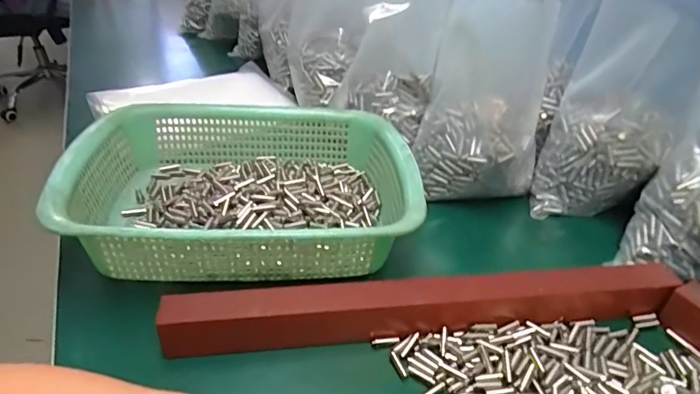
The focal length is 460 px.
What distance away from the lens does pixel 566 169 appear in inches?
18.80

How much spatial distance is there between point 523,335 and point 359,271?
13.6cm

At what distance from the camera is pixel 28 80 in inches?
83.98

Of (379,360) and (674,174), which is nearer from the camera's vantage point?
(379,360)

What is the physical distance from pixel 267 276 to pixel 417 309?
125 millimetres

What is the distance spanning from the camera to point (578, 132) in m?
0.466

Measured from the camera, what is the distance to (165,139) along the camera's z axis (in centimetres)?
49.6

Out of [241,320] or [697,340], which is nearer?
[241,320]

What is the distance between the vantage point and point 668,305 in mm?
365

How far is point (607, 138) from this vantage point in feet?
1.488

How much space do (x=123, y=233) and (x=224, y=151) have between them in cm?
21.3

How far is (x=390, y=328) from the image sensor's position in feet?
1.145

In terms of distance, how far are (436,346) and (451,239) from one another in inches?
7.87

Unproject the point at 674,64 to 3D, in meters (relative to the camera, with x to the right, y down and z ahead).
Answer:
(0.304, -0.124, 0.433)

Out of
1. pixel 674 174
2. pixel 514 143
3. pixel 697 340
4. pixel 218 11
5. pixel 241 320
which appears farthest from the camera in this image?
pixel 218 11

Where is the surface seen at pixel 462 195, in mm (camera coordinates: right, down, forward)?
(120, -1, 495)

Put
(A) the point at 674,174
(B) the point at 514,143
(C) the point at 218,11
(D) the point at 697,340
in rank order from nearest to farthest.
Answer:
(D) the point at 697,340
(A) the point at 674,174
(B) the point at 514,143
(C) the point at 218,11

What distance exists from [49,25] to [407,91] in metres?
1.982

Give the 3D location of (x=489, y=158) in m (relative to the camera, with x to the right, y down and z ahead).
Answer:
(0.136, -0.038, 0.452)

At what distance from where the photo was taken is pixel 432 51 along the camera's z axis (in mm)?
511

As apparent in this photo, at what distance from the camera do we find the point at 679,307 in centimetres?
36.0

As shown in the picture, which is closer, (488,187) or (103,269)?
(103,269)

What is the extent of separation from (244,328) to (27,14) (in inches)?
84.44
